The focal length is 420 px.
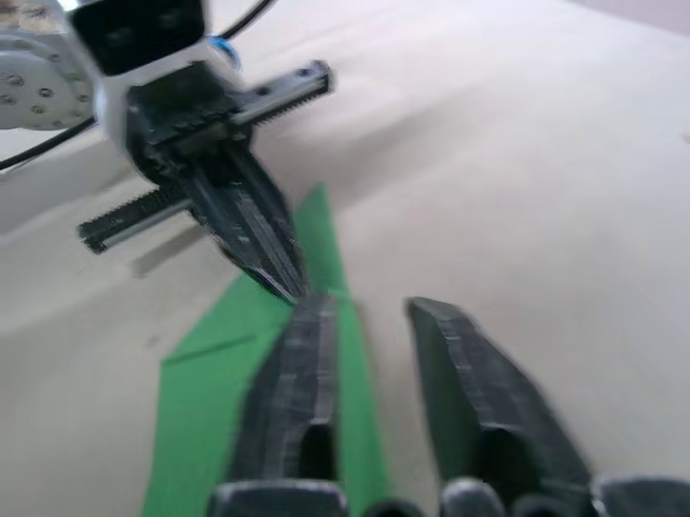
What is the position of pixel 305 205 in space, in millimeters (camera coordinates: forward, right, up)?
(190, -18, 22)

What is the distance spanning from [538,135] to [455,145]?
36 mm

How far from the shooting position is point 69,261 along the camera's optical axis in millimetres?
204

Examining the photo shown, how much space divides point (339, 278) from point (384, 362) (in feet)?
0.127

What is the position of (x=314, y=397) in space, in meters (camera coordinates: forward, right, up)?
(0.062, -0.005, -0.021)

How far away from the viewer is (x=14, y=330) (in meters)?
0.182

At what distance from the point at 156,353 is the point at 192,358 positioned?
0.059 ft

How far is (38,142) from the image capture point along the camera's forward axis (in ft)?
0.973

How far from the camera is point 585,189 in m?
0.158

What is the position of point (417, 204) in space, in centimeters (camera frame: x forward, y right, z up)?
(17.3, 3.0, 2.1)

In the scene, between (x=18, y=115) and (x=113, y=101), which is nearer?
(x=113, y=101)

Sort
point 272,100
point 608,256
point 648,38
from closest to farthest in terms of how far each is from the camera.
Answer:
point 608,256 < point 272,100 < point 648,38

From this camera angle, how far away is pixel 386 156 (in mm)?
198

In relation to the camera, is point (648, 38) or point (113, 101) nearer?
point (113, 101)

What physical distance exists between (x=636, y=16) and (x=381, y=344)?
0.241m

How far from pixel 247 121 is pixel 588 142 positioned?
0.460 feet

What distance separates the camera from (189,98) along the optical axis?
16.1cm

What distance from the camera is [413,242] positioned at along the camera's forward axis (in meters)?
0.159

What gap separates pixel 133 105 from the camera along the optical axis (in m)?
0.162

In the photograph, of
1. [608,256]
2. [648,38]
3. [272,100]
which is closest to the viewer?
[608,256]

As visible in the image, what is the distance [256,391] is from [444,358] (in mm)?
33

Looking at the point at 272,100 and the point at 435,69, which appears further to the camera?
the point at 435,69

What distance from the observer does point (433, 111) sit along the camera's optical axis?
21.3cm
